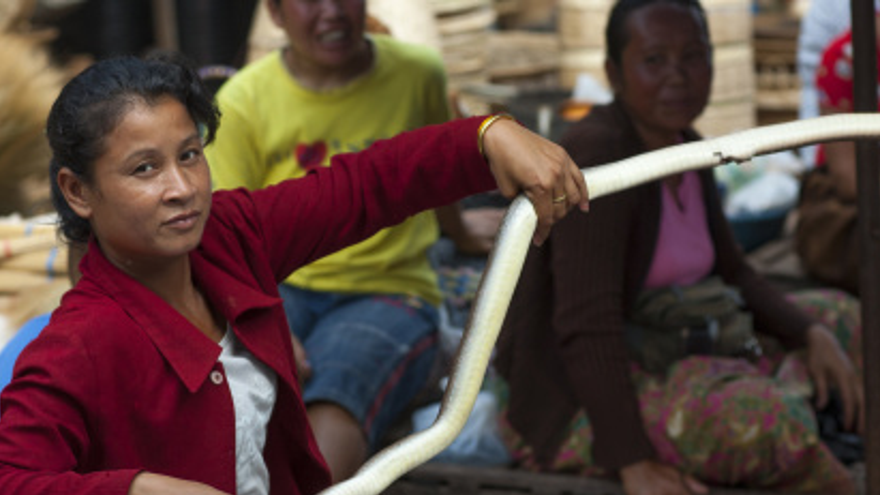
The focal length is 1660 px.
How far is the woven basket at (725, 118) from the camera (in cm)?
800.8
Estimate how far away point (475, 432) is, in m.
4.414
